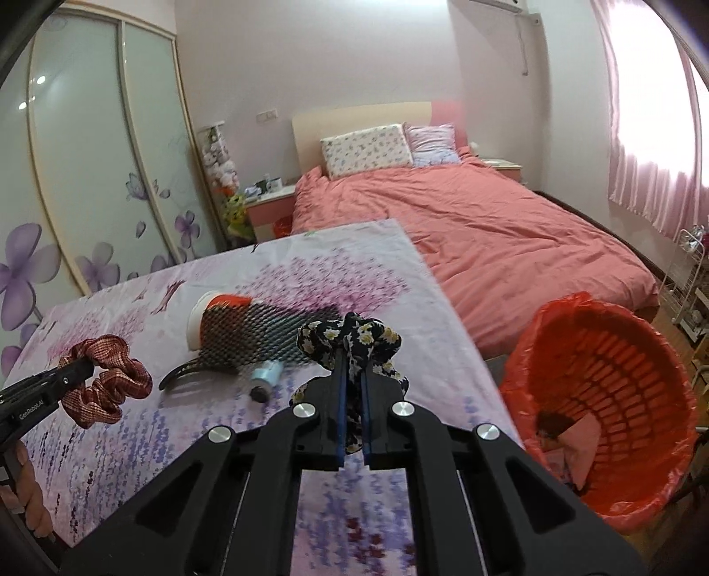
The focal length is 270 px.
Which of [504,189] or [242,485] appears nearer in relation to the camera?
[242,485]

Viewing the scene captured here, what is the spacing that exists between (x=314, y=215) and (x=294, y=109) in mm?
1259

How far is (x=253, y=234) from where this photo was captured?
2244 mm

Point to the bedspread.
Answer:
(132, 434)

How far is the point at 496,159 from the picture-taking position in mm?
2214

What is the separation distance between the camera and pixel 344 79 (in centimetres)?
177.7

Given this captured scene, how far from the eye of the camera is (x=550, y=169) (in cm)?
222.6

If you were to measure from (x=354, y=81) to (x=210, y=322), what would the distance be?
234.0 cm

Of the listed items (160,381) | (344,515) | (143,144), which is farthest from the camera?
(143,144)

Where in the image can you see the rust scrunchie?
(111, 390)

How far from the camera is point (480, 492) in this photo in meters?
0.05

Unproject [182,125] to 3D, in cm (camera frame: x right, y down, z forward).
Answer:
(-142.6, -136.0, 163.6)

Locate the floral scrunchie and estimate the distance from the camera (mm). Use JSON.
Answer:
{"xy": [349, 341], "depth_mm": 117}

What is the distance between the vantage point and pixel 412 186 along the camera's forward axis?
160.8 cm

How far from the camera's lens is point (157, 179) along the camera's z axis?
1.35 metres

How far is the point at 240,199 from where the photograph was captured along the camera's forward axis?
2.05m

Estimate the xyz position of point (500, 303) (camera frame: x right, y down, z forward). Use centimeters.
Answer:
(37.6, 3.6, 63.2)

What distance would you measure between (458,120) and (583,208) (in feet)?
4.99

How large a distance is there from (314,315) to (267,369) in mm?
96

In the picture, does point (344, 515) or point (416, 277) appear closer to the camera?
point (344, 515)
